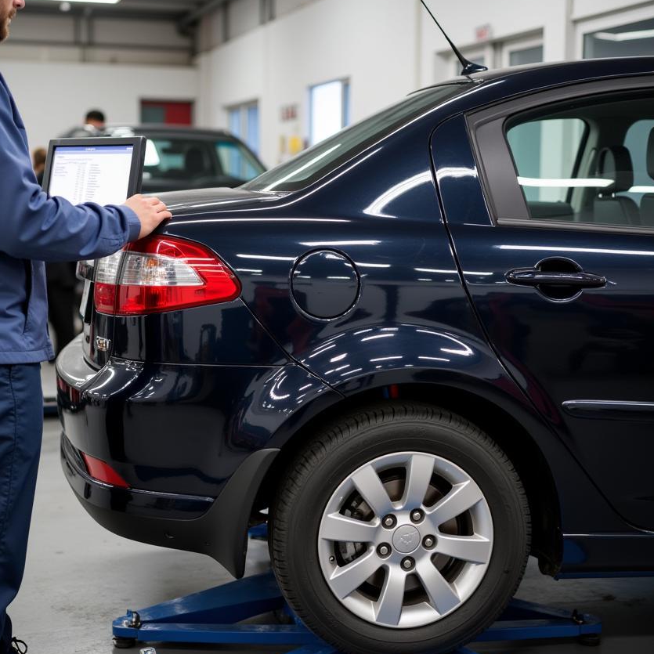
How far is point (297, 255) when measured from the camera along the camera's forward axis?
214 centimetres

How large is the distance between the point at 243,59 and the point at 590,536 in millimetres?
14797

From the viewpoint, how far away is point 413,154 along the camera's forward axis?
223cm

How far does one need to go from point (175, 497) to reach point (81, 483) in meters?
0.27

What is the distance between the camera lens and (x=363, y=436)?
2164 mm

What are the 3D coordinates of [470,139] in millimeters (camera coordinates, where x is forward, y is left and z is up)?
(2261, -333, 436)

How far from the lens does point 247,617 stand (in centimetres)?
262

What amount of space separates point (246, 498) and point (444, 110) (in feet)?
3.30

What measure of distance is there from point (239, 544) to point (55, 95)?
1727 cm

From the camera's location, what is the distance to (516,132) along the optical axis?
8.02 ft

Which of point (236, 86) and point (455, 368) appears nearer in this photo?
point (455, 368)

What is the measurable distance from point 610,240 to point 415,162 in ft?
1.59

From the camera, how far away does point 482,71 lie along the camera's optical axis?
99.3 inches

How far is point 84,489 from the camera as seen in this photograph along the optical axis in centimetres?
228

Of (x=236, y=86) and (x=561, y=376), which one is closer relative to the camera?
(x=561, y=376)

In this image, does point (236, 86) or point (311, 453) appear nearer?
point (311, 453)

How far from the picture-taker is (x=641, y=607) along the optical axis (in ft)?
9.37

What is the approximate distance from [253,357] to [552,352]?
0.67m

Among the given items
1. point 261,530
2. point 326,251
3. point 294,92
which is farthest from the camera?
point 294,92

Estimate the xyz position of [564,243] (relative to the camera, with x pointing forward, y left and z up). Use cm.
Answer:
(222, -54, 19)

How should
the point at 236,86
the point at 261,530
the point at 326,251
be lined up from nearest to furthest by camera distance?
the point at 326,251 < the point at 261,530 < the point at 236,86

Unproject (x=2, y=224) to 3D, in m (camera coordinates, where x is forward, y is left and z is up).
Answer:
(1.72, 0.58, 0.18)

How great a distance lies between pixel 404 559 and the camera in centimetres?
223
